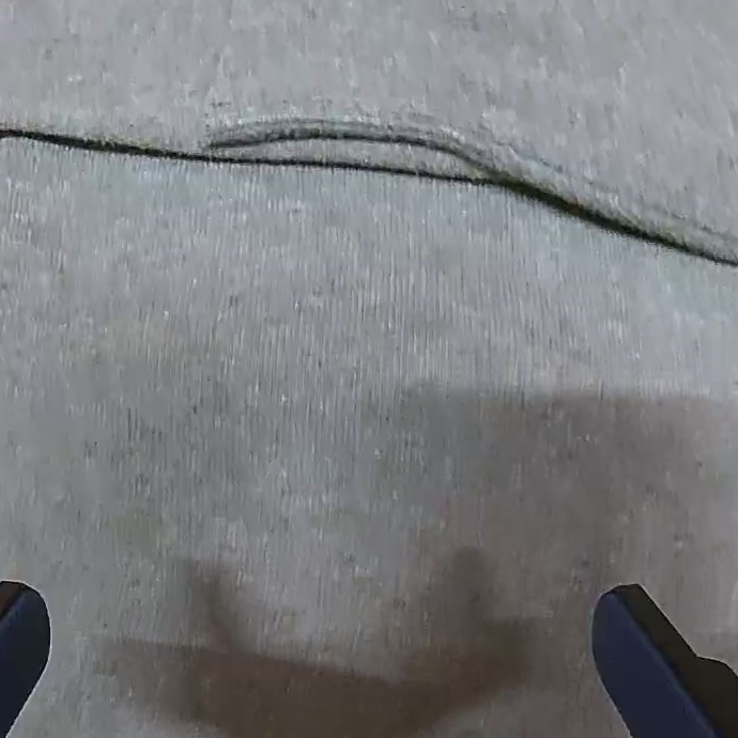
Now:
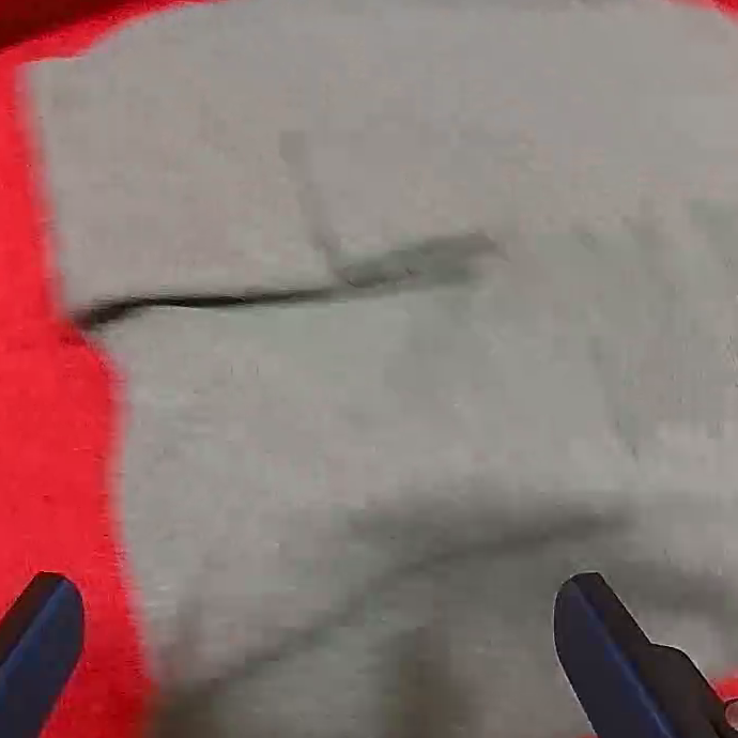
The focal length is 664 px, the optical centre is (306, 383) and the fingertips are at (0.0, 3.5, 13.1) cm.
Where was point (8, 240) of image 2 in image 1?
out of view
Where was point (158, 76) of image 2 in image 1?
out of view
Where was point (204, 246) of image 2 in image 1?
[82, 84]
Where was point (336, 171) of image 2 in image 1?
[260, 27]
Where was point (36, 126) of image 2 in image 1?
out of view
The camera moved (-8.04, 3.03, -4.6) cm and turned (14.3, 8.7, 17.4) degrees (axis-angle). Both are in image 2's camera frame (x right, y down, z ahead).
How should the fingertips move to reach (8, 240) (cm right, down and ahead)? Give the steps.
In image 1: out of view, so can't triangulate
Estimated depth ≈ 26.3 cm
Right of the camera ≈ -12.9 cm
Down from the camera ≈ -6.2 cm
Offset = (right, down, depth) - fingertips = (-12.9, -6.2, 26.3) - (0.0, 3.5, 13.1) = (-12.9, -9.7, 13.2) cm
Between the fingers? no
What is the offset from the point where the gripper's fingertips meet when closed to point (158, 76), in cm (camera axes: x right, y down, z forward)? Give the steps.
In image 1: out of view, so can't triangulate
Estimated depth ≈ 27.5 cm
Right of the camera ≈ -6.7 cm
Down from the camera ≈ -14.0 cm
Offset = (right, down, depth) - fingertips = (-6.7, -14.0, 27.5) - (0.0, 3.5, 13.1) = (-6.7, -17.5, 14.4) cm
Between the fingers? no
